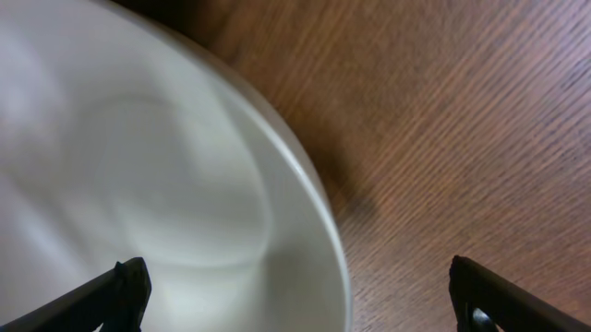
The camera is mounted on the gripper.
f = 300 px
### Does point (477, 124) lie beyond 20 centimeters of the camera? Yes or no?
no

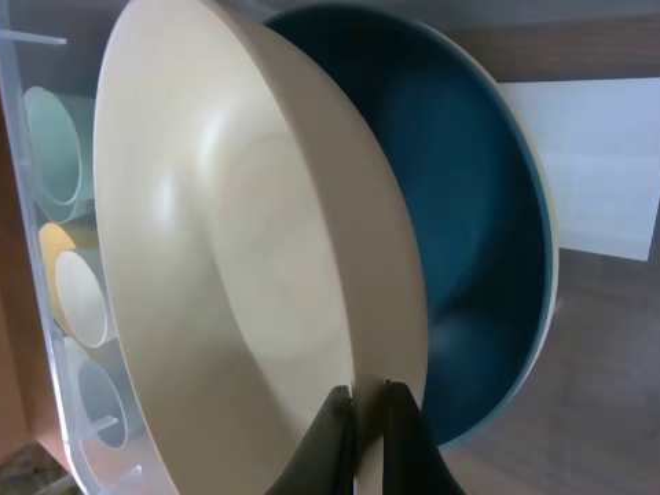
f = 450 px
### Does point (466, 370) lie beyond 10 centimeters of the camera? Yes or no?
yes

